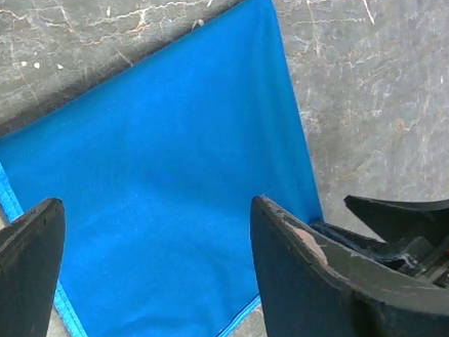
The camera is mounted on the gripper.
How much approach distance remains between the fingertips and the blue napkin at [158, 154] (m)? around 0.104 m
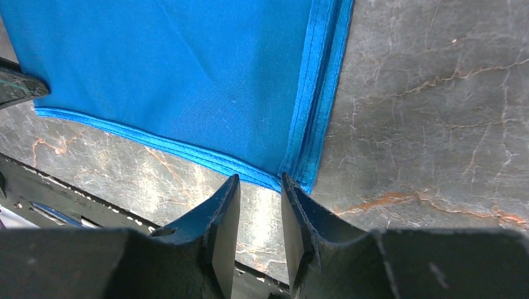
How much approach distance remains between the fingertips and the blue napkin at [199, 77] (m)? around 0.057 m
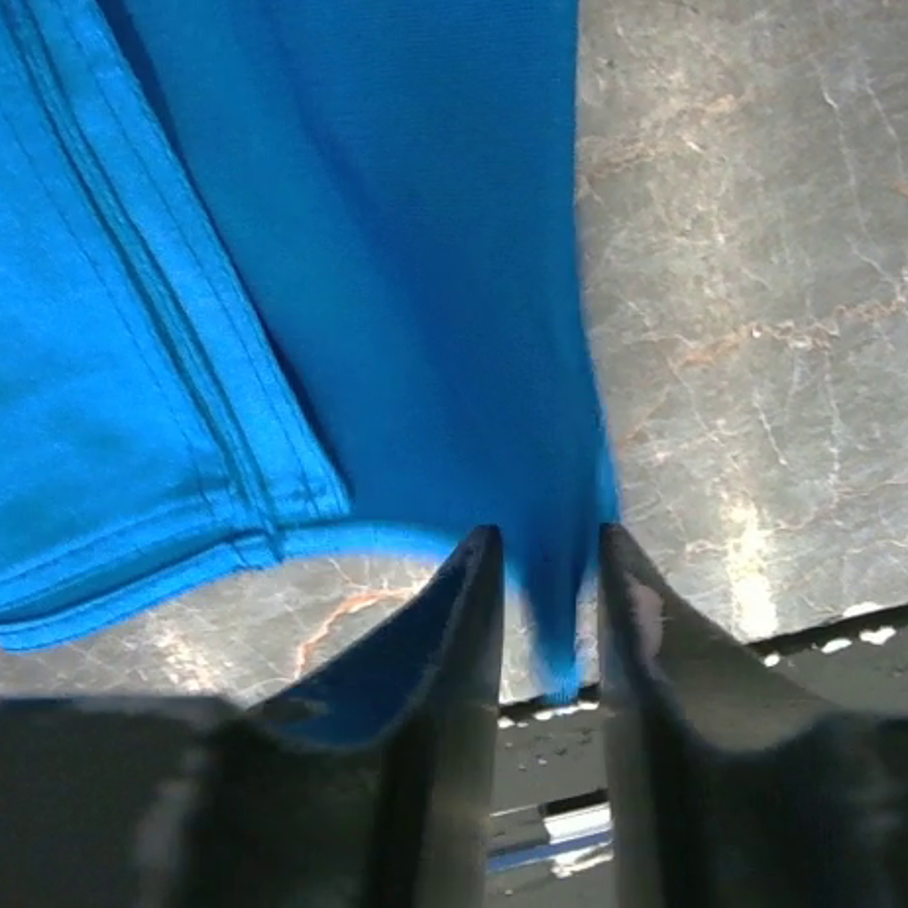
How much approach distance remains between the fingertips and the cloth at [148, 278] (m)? around 0.042 m
